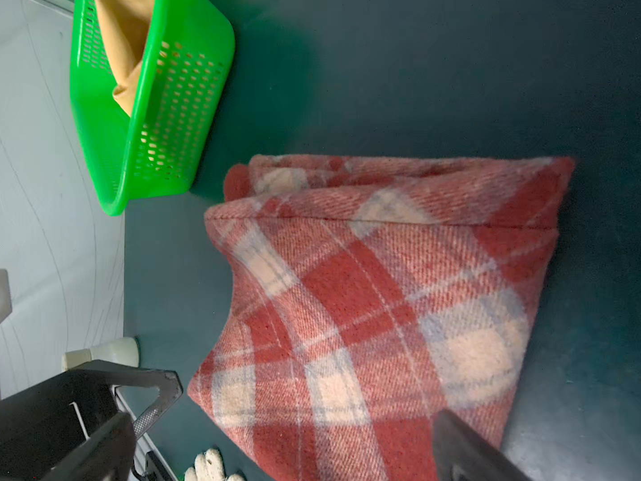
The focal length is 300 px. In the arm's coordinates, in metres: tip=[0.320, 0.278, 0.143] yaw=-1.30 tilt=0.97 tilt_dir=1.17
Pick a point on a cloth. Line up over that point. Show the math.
Cloth: pixel (387, 259)
Where the gripper would land: (408, 371)
Error right in the picture ~ -0.001 m
Error up in the picture ~ 0.053 m
Picture right, in the arm's axes = (cos(yaw), sin(yaw)) = (cos(-1.30), sin(-1.30)) = (0.267, -0.964)
Picture up, in the arm's axes = (-sin(yaw), cos(yaw)) = (0.964, 0.267)
Move = error right * picture right + error up * picture up = -0.001 * (0.267, -0.964) + 0.053 * (0.964, 0.267) = (0.051, 0.015) m
New position = tip + move = (0.320, 0.278) + (0.051, 0.015) = (0.371, 0.293) m
Length of the move = sqrt(0.051**2 + 0.015**2) = 0.053 m
Lined up before moving (within 0.02 m)? 0.053 >= 0.02, so no
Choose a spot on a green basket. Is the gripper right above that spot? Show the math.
Green basket: pixel (143, 152)
Where the gripper would land: (408, 371)
Error right in the picture ~ -0.248 m
Error up in the picture ~ 0.169 m
Picture right, in the arm's axes = (cos(yaw), sin(yaw)) = (cos(-1.30), sin(-1.30)) = (0.267, -0.964)
Picture up, in the arm's axes = (-sin(yaw), cos(yaw)) = (0.964, 0.267)
Move = error right * picture right + error up * picture up = -0.248 * (0.267, -0.964) + 0.169 * (0.964, 0.267) = (0.097, 0.284) m
New position = tip + move = (0.320, 0.278) + (0.097, 0.284) = (0.417, 0.562) m
Length of the move = sqrt(0.097**2 + 0.284**2) = 0.300 m
Lined up (within 0.02 m)? 0.300 >= 0.02, so no
